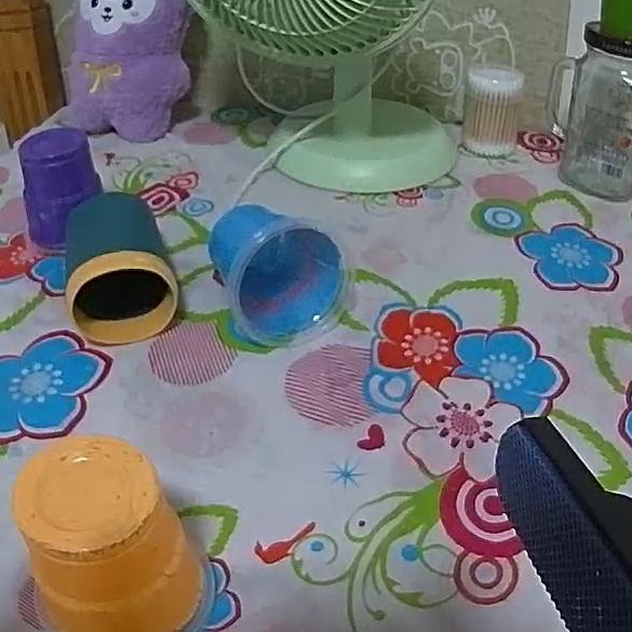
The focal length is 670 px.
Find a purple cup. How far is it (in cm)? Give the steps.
Pixel: (55, 161)
Edges: (24, 192), (100, 183)
Size in pixels = sqrt((100 - 24)**2 + (192 - 183)**2) = 77 px
True size ~ 5.7 cm
Depth = focal length * true size / size in pixels = 670 * 5.7 / 77 = 49.6 cm
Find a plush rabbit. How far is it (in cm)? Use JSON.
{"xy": [126, 78], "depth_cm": 63.3}
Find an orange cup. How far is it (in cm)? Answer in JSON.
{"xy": [115, 565], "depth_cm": 20.1}
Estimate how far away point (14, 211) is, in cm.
55.7
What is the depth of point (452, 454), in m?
0.310
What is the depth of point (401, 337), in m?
0.389
